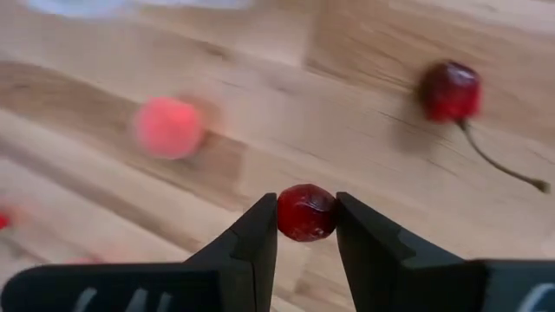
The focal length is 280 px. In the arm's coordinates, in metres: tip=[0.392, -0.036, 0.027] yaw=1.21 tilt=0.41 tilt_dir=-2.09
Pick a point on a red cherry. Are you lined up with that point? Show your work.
Red cherry: pixel (307, 211)
Where the gripper would land: (310, 204)
Gap right in the image: about 0.003 m
Gap up in the image: about 0.003 m
Image right, in the arm's axes = (cos(yaw), sin(yaw)) = (cos(1.21), sin(1.21)) = (0.353, 0.936)
Image up, in the arm's axes = (-sin(yaw), cos(yaw)) = (-0.936, 0.353)
Move = gap right * image right + gap up * image up = 0.003 * (0.353, 0.936) + 0.003 * (-0.936, 0.353) = (-0.002, 0.004) m
Target = tip + move = (0.392, -0.036) + (-0.002, 0.004) = (0.390, -0.032) m
Length of the move = sqrt((-0.002)^2 + 0.004^2) = 0.004 m
Lined up (within 0.02 m)? 0.004 < 0.02, so yes
